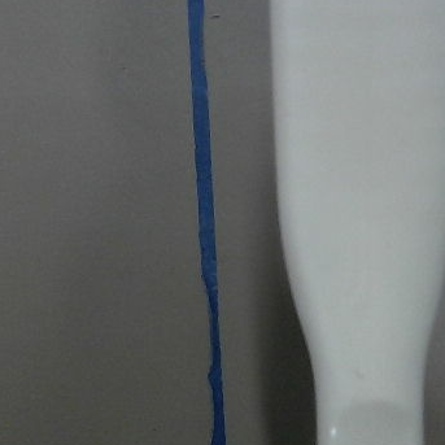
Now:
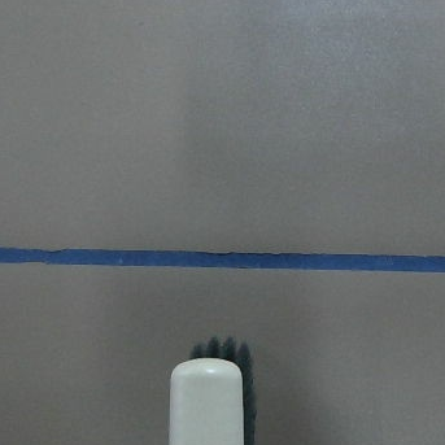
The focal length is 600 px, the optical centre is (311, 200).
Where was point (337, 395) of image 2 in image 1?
out of view
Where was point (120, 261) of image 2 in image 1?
out of view
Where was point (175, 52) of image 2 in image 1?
out of view
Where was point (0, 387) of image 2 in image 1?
[268, 91]
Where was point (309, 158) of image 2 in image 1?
out of view
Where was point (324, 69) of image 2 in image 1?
out of view
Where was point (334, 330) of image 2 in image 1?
out of view
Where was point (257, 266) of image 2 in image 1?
out of view
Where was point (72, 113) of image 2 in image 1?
out of view
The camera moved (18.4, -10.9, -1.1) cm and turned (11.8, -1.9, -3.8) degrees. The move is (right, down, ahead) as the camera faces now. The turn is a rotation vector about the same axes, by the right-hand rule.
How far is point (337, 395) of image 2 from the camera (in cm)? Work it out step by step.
In image 1: out of view, so can't triangulate
Depth ≈ 36.8 cm
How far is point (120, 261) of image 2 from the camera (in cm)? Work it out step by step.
In image 1: out of view, so can't triangulate
Depth ≈ 38.3 cm
